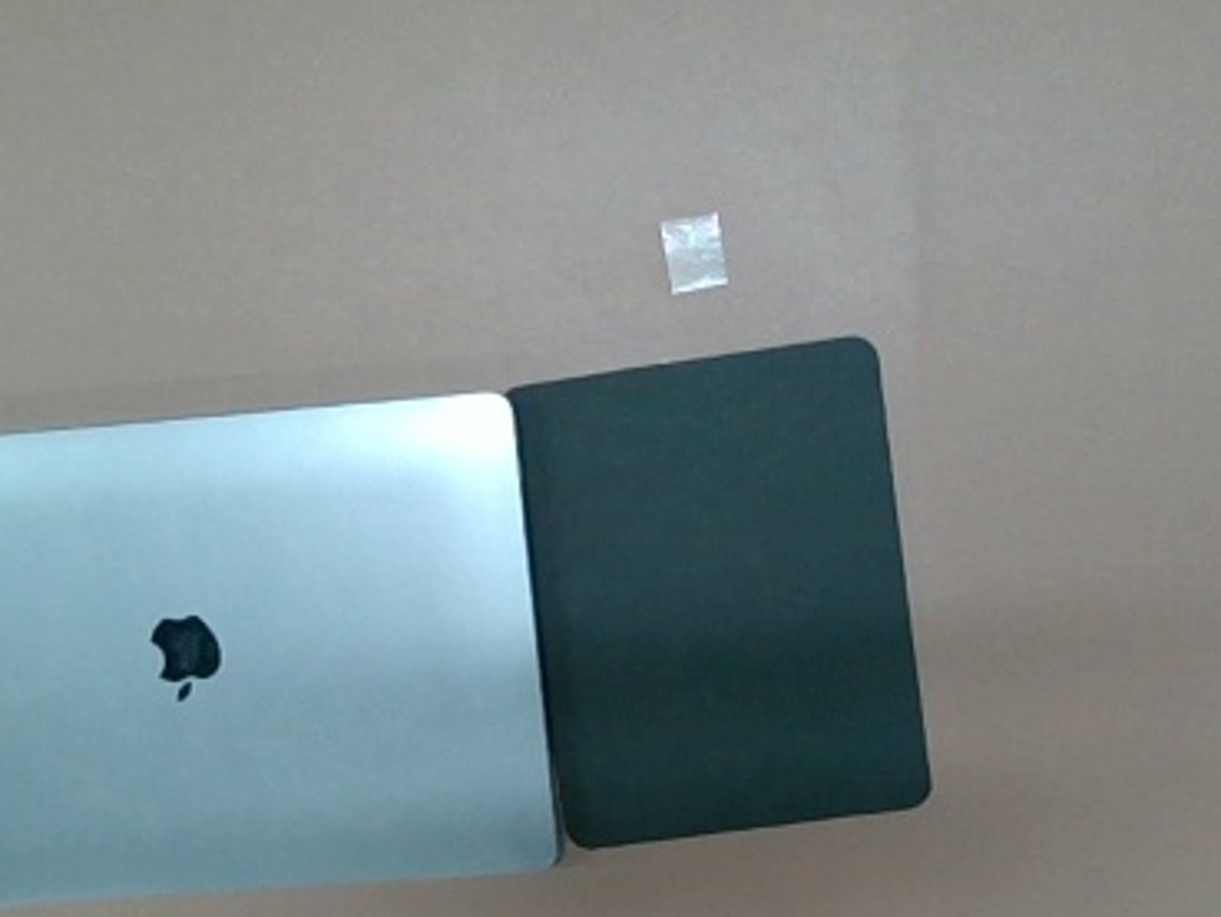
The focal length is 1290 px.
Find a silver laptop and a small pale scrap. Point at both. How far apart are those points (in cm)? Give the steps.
Silver laptop: pixel (186, 653), depth ≈ 55.2 cm
Small pale scrap: pixel (696, 256), depth ≈ 53.5 cm
Offset across the image ≈ 27.5 cm
Depth offset = 55.2 − 53.5 = 1.7 cm
Straight-line distance = √(offset across the image² + depth offset²) = √(27.5² + 1.7²) = 27.6 cm
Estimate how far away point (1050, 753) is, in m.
0.560
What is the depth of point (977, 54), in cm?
51.9
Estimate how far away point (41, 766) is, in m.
0.562
